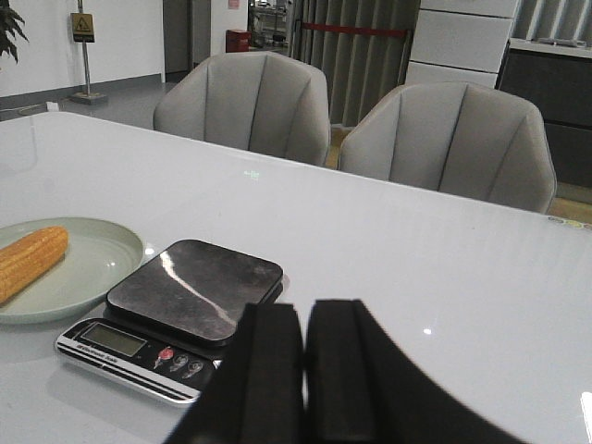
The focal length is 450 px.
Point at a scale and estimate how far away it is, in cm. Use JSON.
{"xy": [161, 330], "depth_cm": 40.9}
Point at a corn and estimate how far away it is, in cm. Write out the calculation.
Pixel: (28, 258)
Edges: (16, 241), (39, 275)
Size in the image = √((39 - 16)² + (275 - 241)²) = 41 px
Real size ≈ 4.3 cm
Depth = focal length × real size / size in the image = 450 × 4.3 / 41 = 47.2 cm
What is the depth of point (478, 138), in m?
1.087
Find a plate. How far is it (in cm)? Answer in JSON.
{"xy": [104, 252], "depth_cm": 55.3}
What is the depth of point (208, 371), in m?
0.379
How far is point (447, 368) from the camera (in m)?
0.445
